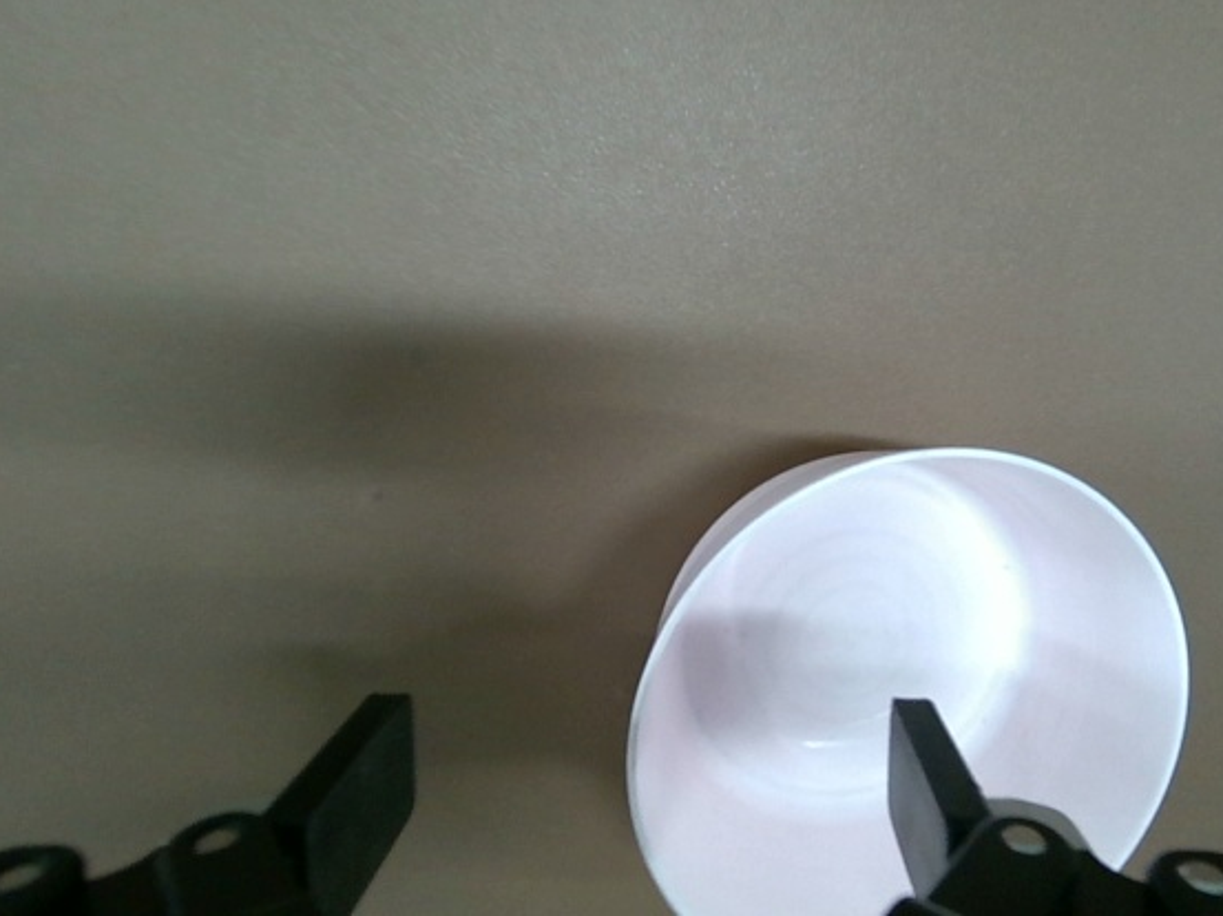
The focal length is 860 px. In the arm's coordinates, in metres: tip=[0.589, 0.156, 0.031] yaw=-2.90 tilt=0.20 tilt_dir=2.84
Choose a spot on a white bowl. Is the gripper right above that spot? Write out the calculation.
White bowl: at (963, 578)
Spot straight below the gripper: (636, 630)
Gap right in the picture ≈ 0.079 m
Gap up in the picture ≈ 0.007 m
Picture right, in the arm's axes = (cos(yaw), sin(yaw)) = (cos(-2.90), sin(-2.90)) = (-0.971, -0.239)
Picture up, in the arm's axes = (-sin(yaw), cos(yaw)) = (0.239, -0.971)
Move = gap right × picture right + gap up × picture up = 0.079 × (-0.971, -0.239) + 0.007 × (0.239, -0.971) = (-0.075, -0.026) m
New position = tip + move = (0.589, 0.156) + (-0.075, -0.026) = (0.514, 0.130) m
Distance to move = √((-0.075)² + (-0.026)²) = 0.079 m
Lined up (within 0.02 m)? 0.079 ≥ 0.02, so no
